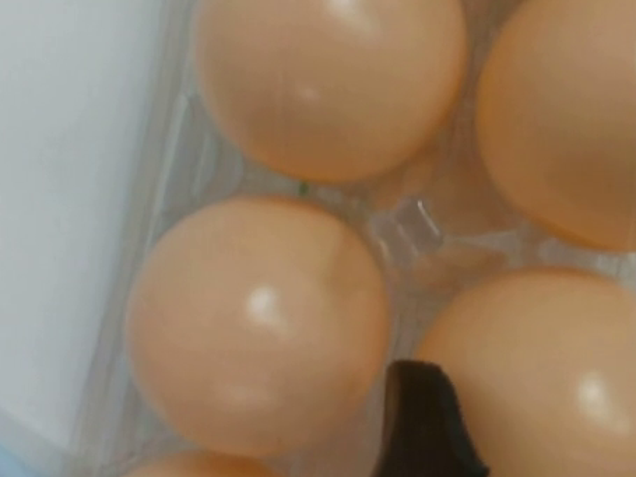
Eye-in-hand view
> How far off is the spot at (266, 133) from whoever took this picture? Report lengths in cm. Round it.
Roughly 13 centimetres.
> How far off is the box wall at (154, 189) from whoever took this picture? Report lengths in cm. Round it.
Roughly 19 centimetres.
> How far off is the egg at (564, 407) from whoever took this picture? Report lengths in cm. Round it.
Roughly 12 centimetres.
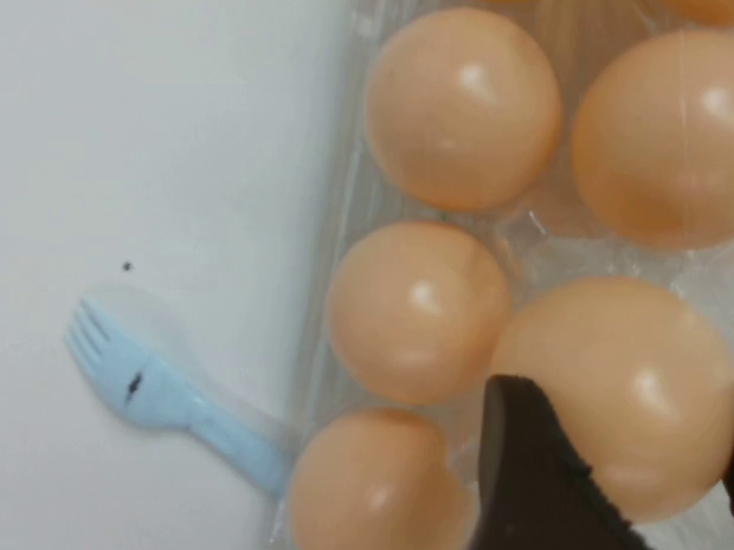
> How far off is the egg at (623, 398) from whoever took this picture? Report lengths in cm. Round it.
Roughly 11 centimetres.
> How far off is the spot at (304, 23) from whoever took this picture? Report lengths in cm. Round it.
Roughly 22 centimetres.
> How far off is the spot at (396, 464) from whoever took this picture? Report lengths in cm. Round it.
Roughly 17 centimetres.
